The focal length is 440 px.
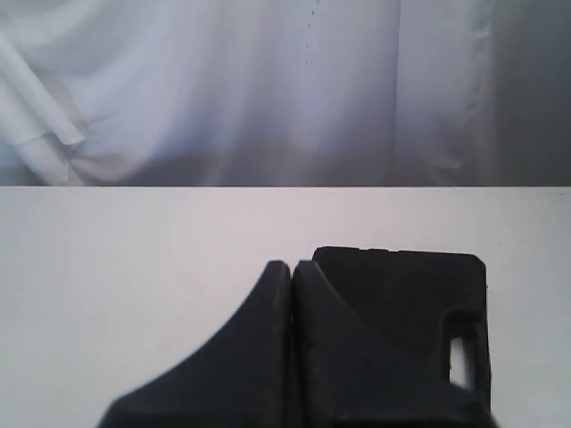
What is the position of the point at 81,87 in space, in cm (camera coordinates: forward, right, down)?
(90.8, -41.5, -22.1)

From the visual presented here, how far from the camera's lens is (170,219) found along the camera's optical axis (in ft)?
2.615

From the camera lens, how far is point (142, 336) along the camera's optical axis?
0.622m

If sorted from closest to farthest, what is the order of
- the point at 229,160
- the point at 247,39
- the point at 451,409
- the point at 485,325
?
the point at 451,409, the point at 485,325, the point at 247,39, the point at 229,160

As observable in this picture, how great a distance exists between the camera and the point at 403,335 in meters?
0.481

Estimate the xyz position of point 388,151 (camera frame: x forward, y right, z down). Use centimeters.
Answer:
(84.7, 20.0, -8.6)

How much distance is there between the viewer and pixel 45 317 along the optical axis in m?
0.689

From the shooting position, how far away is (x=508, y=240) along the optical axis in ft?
1.988

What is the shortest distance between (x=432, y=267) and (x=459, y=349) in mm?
96

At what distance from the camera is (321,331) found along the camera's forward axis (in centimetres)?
8.0

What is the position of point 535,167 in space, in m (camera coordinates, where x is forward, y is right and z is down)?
(0.820, 0.464, -0.053)

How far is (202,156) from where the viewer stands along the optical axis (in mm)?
974

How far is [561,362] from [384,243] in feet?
0.827

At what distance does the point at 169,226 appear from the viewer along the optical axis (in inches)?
30.84

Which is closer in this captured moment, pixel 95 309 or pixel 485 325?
pixel 485 325

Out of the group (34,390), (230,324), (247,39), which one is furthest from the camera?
(247,39)

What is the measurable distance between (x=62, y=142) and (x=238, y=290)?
60.5cm

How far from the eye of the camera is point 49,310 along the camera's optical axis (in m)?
0.698

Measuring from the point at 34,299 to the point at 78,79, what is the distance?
0.439m

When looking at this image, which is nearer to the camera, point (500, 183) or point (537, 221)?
point (537, 221)

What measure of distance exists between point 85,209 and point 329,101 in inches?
20.62

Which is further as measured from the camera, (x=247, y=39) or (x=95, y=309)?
(x=247, y=39)

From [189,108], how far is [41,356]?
19.94 inches
